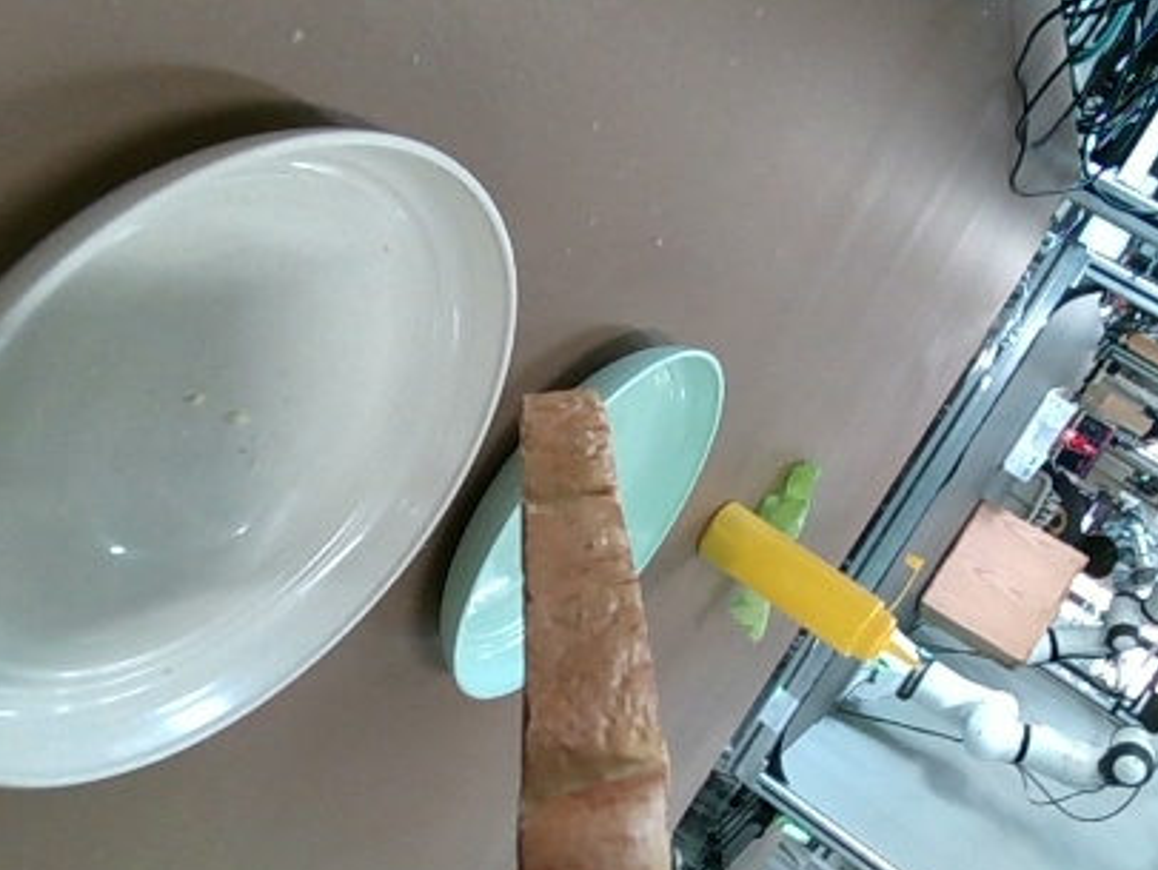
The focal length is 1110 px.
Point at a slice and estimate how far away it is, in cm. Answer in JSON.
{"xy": [594, 862], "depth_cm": 12.6}
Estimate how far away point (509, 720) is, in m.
0.68
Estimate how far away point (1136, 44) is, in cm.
102.9
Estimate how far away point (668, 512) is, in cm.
63.3
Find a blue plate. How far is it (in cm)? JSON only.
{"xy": [657, 435], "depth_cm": 58.2}
